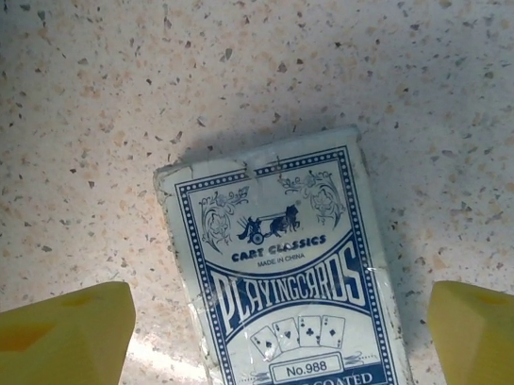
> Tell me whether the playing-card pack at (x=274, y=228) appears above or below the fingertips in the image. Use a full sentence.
The playing-card pack at (x=274, y=228) appears above the fingertips in the image.
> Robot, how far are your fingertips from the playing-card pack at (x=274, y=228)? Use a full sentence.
Right now, the playing-card pack at (x=274, y=228) is 2.6 cm from the gripper tips.
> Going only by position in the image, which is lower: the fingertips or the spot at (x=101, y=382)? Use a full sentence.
The spot at (x=101, y=382) is lower in the image.
